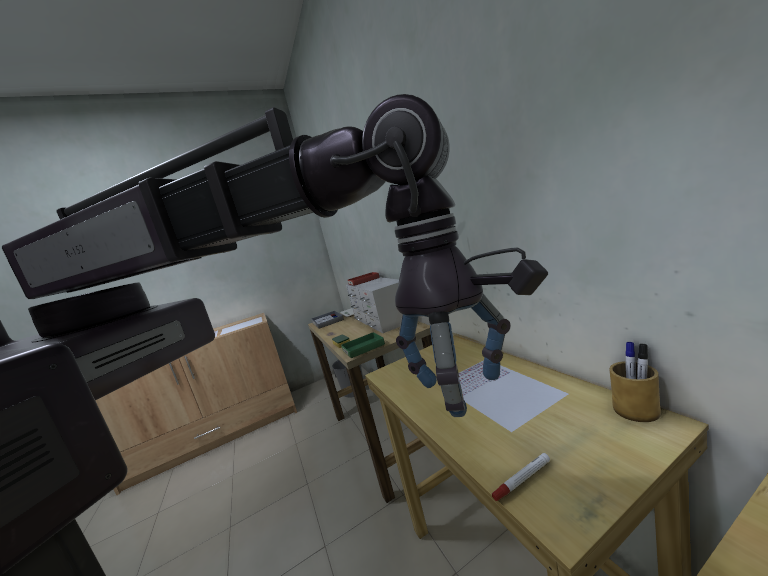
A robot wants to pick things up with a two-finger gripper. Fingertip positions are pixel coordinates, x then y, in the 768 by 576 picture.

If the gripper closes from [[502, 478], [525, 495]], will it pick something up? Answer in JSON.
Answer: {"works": true}

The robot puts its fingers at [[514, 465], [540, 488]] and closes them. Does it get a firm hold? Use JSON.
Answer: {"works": true}

